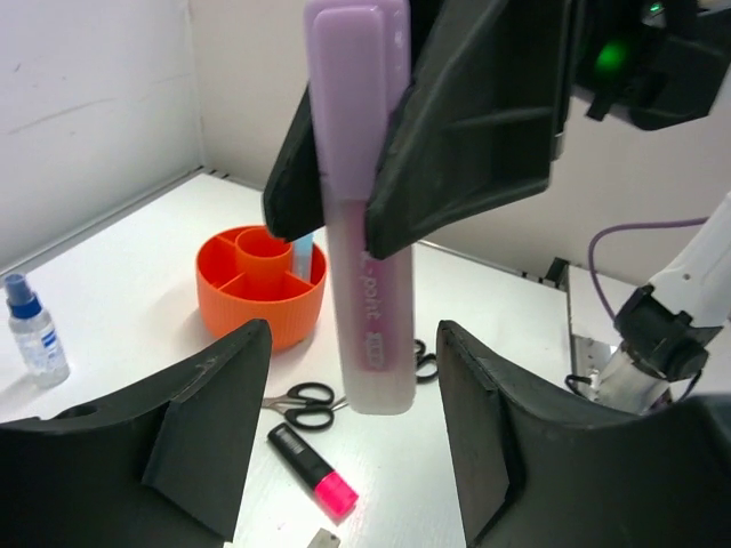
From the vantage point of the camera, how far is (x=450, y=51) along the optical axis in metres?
0.099

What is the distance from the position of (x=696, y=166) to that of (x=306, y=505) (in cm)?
71.3

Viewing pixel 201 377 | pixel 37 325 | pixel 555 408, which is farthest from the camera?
pixel 37 325

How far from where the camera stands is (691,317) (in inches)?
16.84

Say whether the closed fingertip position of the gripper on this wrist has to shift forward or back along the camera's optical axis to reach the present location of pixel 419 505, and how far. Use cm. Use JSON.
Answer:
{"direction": "forward", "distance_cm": 26.4}

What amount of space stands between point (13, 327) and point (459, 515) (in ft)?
1.445

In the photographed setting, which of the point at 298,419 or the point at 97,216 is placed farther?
the point at 97,216

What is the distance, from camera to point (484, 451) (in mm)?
89

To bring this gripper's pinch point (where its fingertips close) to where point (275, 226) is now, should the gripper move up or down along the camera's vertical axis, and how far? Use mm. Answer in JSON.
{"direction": "up", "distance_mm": 29}

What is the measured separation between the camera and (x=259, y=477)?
40.7cm

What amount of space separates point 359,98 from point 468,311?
23.26 inches

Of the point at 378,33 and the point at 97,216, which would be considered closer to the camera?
the point at 378,33

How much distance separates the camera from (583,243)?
0.782 metres

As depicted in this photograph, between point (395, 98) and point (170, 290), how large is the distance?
0.554 metres

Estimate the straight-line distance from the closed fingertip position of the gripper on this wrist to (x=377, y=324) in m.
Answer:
0.033

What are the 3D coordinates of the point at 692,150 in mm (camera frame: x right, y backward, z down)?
(480, -653, -191)

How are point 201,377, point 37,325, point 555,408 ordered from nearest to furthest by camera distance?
point 555,408, point 201,377, point 37,325

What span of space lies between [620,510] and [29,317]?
0.477m

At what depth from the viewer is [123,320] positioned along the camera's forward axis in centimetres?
52.7

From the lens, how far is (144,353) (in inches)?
19.48

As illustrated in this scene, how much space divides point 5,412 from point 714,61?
1.835 ft

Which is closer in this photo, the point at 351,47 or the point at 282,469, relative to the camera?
the point at 351,47

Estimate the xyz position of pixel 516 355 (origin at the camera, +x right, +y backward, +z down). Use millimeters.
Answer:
(199, -600, 103)

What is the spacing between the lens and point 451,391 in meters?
0.123

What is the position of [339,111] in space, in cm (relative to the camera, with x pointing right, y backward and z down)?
(-0.6, -9.6, -3.6)

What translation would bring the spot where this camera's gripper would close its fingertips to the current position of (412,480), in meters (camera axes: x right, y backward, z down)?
(0.049, -0.283, 0.179)

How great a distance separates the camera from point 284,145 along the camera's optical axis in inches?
4.32
